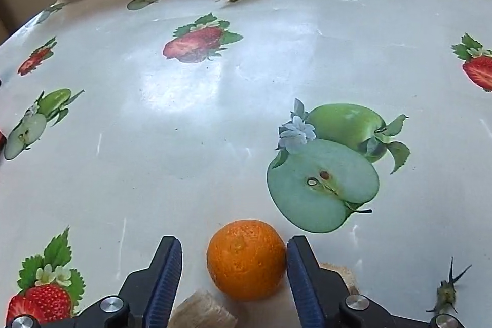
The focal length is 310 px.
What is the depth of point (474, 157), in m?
0.148
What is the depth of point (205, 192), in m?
0.172
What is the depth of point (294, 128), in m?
0.187
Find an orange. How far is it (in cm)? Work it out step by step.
Position in the image: (246, 253)
Endpoints: (246, 219), (246, 300)
Size in pixels = 300 - 219 = 81 px
Real size ~ 3.4 cm
Distance = focal length * real size / size in pixels = 310 * 3.4 / 81 = 13.0 cm
